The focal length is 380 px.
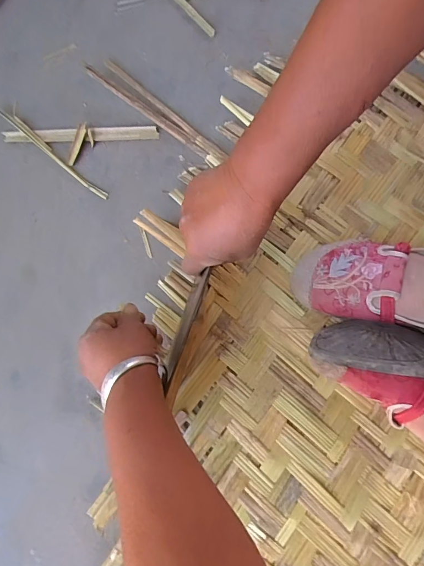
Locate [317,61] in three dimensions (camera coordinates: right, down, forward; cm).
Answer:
(6.5, -13.8, 23.4)

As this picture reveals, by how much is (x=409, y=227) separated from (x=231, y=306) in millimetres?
242

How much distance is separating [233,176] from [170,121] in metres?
0.263

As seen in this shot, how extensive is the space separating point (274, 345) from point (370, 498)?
7.38 inches

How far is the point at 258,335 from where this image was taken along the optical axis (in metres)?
0.440

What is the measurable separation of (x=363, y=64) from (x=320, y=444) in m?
0.360

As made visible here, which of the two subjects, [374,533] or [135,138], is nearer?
[374,533]

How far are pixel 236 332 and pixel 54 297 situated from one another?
225mm

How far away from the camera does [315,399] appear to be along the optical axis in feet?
1.381

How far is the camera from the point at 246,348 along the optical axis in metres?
0.436

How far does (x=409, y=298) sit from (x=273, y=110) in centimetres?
23.7

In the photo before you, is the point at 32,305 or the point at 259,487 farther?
the point at 32,305

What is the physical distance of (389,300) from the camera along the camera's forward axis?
0.384 meters

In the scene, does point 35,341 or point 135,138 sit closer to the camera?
point 35,341

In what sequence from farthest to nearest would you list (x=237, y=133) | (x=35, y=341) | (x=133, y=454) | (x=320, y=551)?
(x=237, y=133), (x=35, y=341), (x=320, y=551), (x=133, y=454)

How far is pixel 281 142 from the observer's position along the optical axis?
0.265 meters

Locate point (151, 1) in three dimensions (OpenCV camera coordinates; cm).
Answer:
(-9.2, -42.5, 57.0)

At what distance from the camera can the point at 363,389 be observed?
370 millimetres

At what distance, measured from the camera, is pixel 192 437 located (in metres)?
0.409

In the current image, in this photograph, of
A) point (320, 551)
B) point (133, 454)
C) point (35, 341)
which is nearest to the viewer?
point (133, 454)

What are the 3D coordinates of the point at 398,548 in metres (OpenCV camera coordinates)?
(0.192, 0.273, 0.386)

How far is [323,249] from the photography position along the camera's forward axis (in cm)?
42.7

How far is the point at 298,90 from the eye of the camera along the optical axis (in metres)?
0.245
